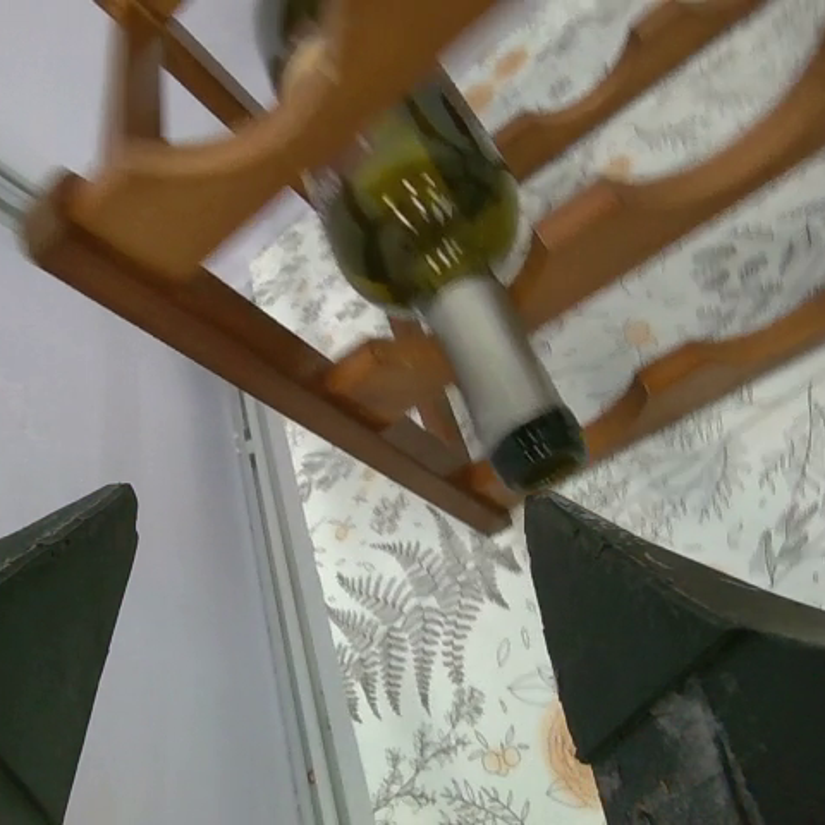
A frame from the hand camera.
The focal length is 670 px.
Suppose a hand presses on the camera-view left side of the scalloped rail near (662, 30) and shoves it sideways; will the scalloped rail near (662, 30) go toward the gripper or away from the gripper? away from the gripper
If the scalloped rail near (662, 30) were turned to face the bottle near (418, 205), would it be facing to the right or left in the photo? left
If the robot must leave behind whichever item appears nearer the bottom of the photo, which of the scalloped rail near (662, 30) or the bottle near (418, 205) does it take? the scalloped rail
